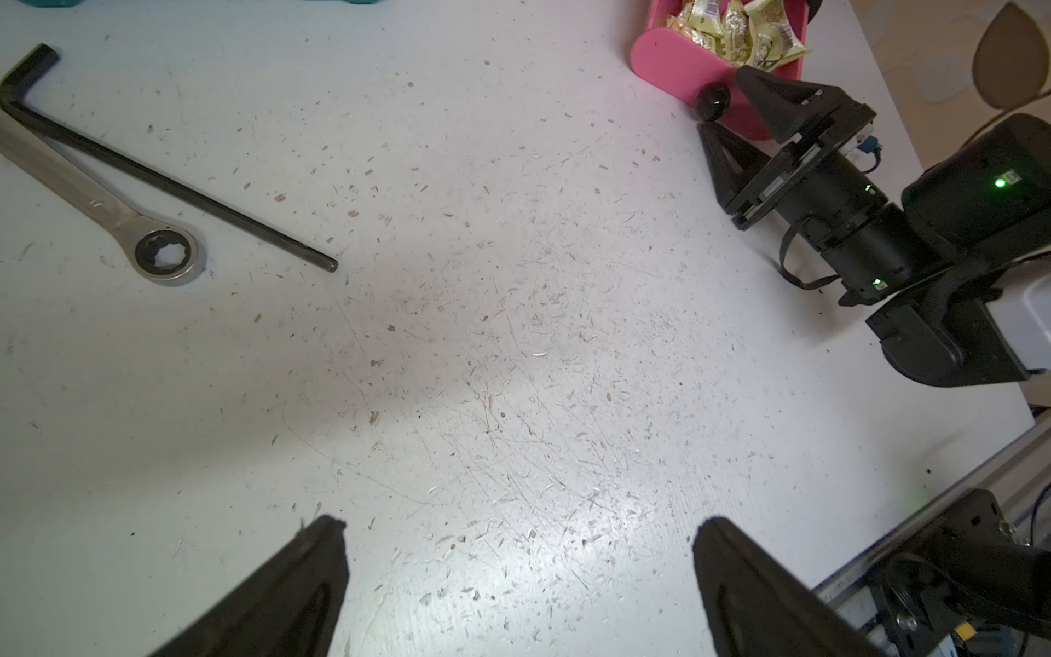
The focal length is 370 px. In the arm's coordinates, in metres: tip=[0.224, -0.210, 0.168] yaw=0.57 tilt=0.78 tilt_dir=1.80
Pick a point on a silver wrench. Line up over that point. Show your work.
Silver wrench: pixel (165, 255)
Where the gripper would land: (450, 472)
Error right in the image ≈ -0.173 m
Error up in the image ≈ 0.121 m
Image right, in the arm's axes = (cos(yaw), sin(yaw)) = (cos(0.57), sin(0.57)) = (0.842, 0.540)
Image up, in the arm's axes = (-sin(yaw), cos(yaw)) = (-0.540, 0.842)
Move = error right * image right + error up * image up = -0.173 * (0.842, 0.540) + 0.121 * (-0.540, 0.842) = (-0.211, 0.008) m
New position = tip + move = (0.224, -0.210) + (-0.211, 0.008) = (0.013, -0.202) m
Distance to move = sqrt((-0.211)^2 + 0.008^2) = 0.211 m
Already lined up (within 0.02 m)? 0.211 >= 0.02, so no
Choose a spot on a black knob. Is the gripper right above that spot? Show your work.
Black knob: pixel (713, 102)
Where the gripper would land: (450, 472)
Error right in the image ≈ 0.227 m
Error up in the image ≈ 0.304 m
Image right, in the arm's axes = (cos(yaw), sin(yaw)) = (cos(0.57), sin(0.57)) = (0.842, 0.540)
Image up, in the arm's axes = (-sin(yaw), cos(yaw)) = (-0.540, 0.842)
Move = error right * image right + error up * image up = 0.227 * (0.842, 0.540) + 0.304 * (-0.540, 0.842) = (0.027, 0.379) m
New position = tip + move = (0.224, -0.210) + (0.027, 0.379) = (0.251, 0.169) m
Distance to move = sqrt(0.027^2 + 0.379^2) = 0.380 m
Lined up (within 0.02 m)? 0.380 >= 0.02, so no
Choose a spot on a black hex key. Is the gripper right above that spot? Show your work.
Black hex key: pixel (171, 182)
Where the gripper would land: (450, 472)
Error right in the image ≈ -0.174 m
Error up in the image ≈ 0.160 m
Image right, in the arm's axes = (cos(yaw), sin(yaw)) = (cos(0.57), sin(0.57)) = (0.842, 0.540)
Image up, in the arm's axes = (-sin(yaw), cos(yaw)) = (-0.540, 0.842)
Move = error right * image right + error up * image up = -0.174 * (0.842, 0.540) + 0.160 * (-0.540, 0.842) = (-0.233, 0.041) m
New position = tip + move = (0.224, -0.210) + (-0.233, 0.041) = (-0.009, -0.169) m
Distance to move = sqrt((-0.233)^2 + 0.041^2) = 0.237 m
Lined up (within 0.02 m)? 0.237 >= 0.02, so no
